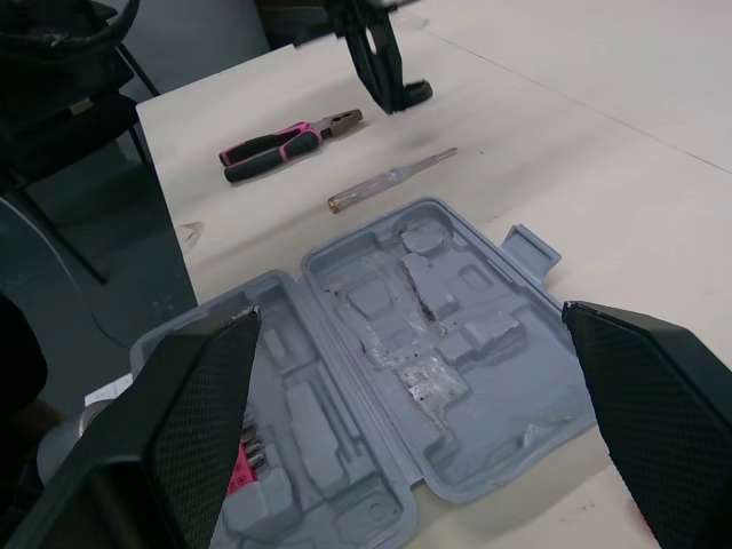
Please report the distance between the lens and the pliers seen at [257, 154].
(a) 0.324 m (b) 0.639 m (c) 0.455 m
c
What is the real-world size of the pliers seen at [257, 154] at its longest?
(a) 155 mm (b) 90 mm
a
